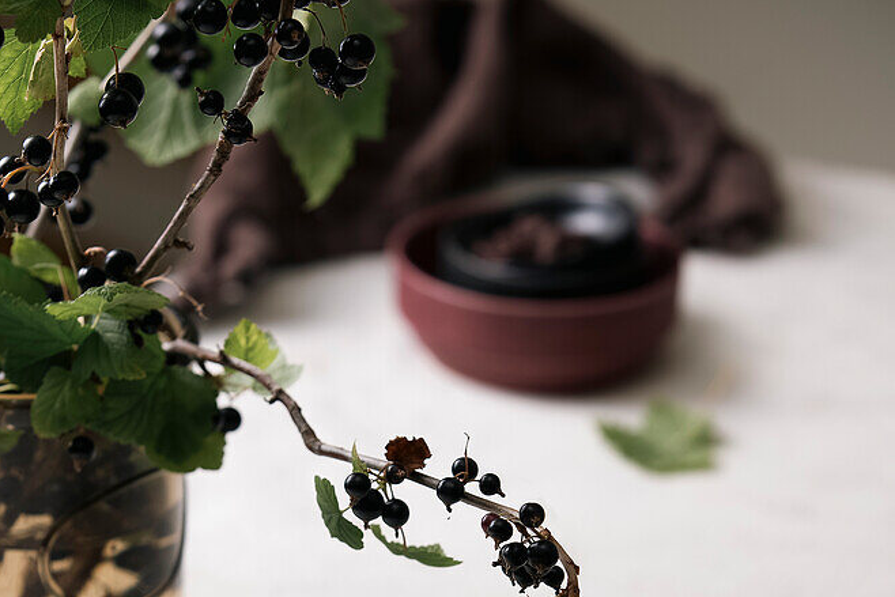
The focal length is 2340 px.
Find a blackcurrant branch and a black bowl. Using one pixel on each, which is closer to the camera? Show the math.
Blackcurrant branch: at (422, 480), depth ≈ 74.4 cm
Black bowl: at (577, 250), depth ≈ 115.3 cm
Comparison: 74.4 < 115.3
Answer: blackcurrant branch
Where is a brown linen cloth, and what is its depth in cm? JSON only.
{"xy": [491, 131], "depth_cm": 132.4}
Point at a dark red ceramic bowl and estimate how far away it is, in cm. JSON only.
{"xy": [533, 324], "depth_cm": 112.3}
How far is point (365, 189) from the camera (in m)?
1.291
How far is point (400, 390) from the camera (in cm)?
114.1
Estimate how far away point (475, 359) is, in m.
1.143
